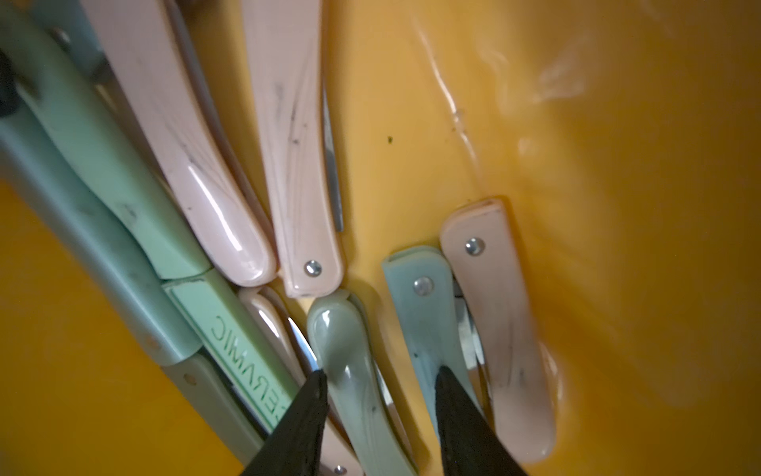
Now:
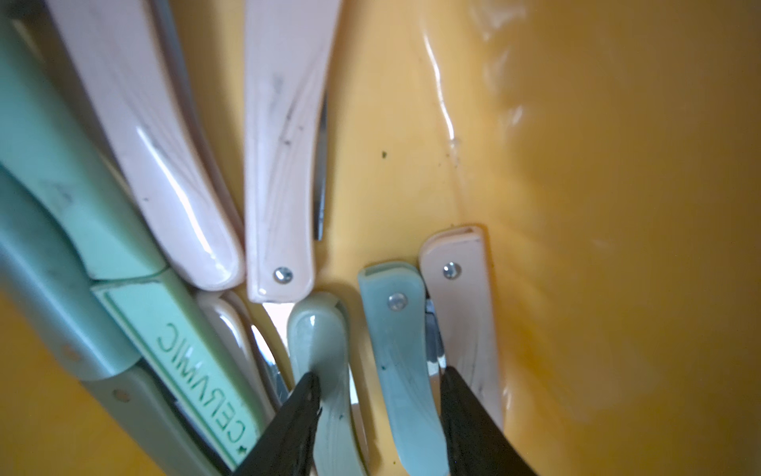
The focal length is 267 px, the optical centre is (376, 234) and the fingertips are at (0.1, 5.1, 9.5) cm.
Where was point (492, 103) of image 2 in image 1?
[487, 68]
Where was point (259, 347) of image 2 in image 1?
[297, 338]
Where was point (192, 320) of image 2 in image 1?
[233, 313]
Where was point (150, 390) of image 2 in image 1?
[211, 375]
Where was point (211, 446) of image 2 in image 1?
[264, 428]
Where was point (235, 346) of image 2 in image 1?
[274, 337]
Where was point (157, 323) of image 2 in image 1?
[209, 315]
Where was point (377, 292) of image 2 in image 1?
[402, 278]
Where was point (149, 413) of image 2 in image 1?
[211, 395]
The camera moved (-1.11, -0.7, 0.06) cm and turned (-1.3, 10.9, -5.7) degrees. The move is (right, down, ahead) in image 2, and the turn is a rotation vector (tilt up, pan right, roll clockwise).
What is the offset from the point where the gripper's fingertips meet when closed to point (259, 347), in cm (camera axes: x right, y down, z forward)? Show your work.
In image 1: (297, 338)
Lens distortion: small
Without the rotation = (297, 338) rotated by (1.3, -10.9, 5.7) degrees = (228, 328)
Disparity in x = 228 - 259 = -31 px
Pixels from centre = 228 - 376 = -148 px
Depth = (focal length · move right - pixels from centre · move ahead) / disparity = (267 · (-1.11) - (-148) · 0.06) / (-31) = (-296.37 - (-8.88)) / (-31) = -287.49 / (-31) = 9.3 cm
Right of the camera ≈ -4.1 cm
Down from the camera ≈ 3.7 cm
Offset = (right, down, depth) - fingertips = (-4.1, 3.7, 9.3) - (0.1, 5.1, 9.5) = (-4.2, -1.4, -0.2) cm
Between the fingers? maybe
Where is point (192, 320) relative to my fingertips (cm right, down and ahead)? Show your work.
In image 1: (233, 313)
Lens distortion: small
Without the rotation = (233, 313) rotated by (1.3, -10.9, 5.7) degrees = (152, 298)
Disparity in x = 152 - 192 = -40 px
Pixels from centre = 152 - 376 = -224 px
Depth = (focal length · move right - pixels from centre · move ahead) / disparity = (267 · (-1.11) - (-224) · 0.06) / (-40) = (-296.37 - (-13.44)) / (-40) = -282.93 / (-40) = 7.1 cm
Right of the camera ≈ -4.9 cm
Down from the camera ≈ 2.1 cm
Offset = (right, down, depth) - fingertips = (-4.9, 2.1, 7.1) - (0.1, 5.1, 9.5) = (-5.0, -3.0, -2.4) cm
Between the fingers? no
